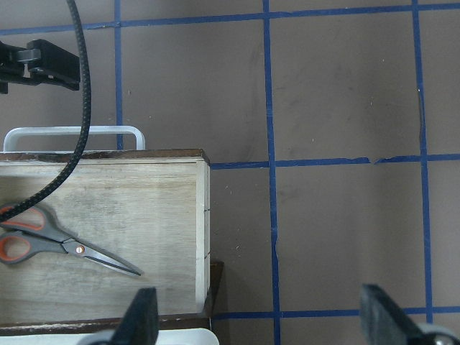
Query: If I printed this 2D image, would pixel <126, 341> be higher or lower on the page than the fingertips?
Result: Lower
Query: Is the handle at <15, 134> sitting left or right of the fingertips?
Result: Left
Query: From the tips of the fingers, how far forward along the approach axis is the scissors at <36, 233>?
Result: 9.7 inches
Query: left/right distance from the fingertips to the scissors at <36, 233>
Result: 10.1 inches left
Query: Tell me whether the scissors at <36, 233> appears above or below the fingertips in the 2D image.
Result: Above
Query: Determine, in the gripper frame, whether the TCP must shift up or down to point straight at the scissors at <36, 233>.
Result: Down
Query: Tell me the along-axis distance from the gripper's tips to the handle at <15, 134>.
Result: 10.1 inches
